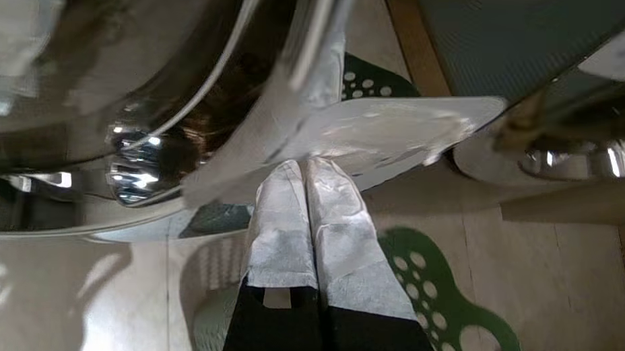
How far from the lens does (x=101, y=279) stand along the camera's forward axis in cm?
63.4

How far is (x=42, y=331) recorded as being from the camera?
576 millimetres

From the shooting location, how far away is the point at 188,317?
0.690 metres

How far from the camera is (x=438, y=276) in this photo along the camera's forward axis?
549 millimetres

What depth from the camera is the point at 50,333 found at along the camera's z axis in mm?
580

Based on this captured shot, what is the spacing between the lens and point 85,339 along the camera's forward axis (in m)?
0.601

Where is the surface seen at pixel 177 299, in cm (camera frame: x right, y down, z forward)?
(-22.4, 20.4, 69.0)

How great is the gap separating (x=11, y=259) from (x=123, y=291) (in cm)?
16.5

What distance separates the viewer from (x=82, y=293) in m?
0.616

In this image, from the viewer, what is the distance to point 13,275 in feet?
1.889

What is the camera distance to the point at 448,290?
1.801 ft

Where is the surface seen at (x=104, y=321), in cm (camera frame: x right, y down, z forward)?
(-31.5, 22.2, 62.1)

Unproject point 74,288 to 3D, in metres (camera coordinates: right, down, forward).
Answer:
(-0.358, 0.169, 0.612)
